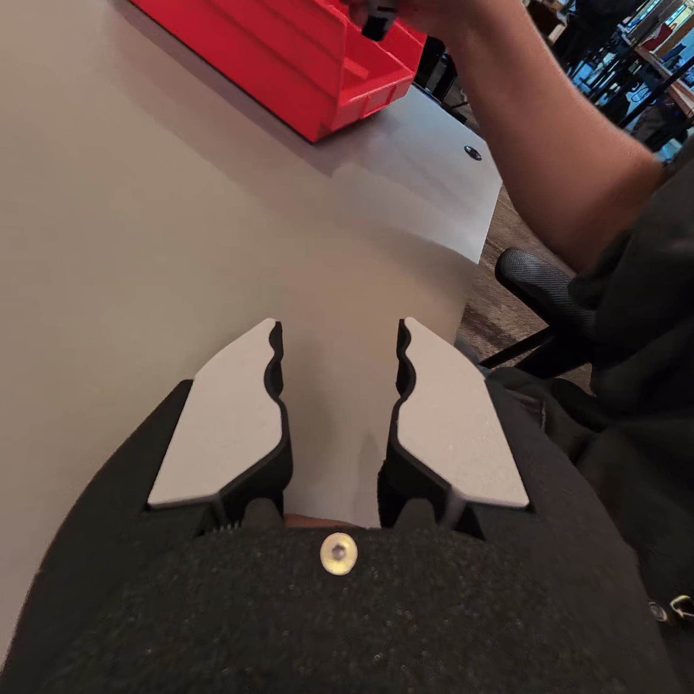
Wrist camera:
**Is the red bin seen at (279, 50) more remote from the camera than the spot at (37, 566)? Write 1 for yes and 0 for no.**
1

**Is the spot at (252, 209) more remote from the camera than the spot at (132, 449)? Write 1 for yes and 0 for no.**
1

**Is the spot at (553, 168) more remote from the camera than the spot at (548, 331)? Write 1 for yes and 0 for no.**
0

**Is the spot at (619, 281) more remote from the camera than the spot at (499, 306)? Write 1 for yes and 0 for no.**
0

**How far is it from the spot at (252, 209) over to the red bin seen at (279, 50)? Use inches. Leave out the unit.**
6.0

**Please estimate how far the spot at (553, 168) lies from the spot at (619, 281). Use inches. Leave out the unit.**
4.3

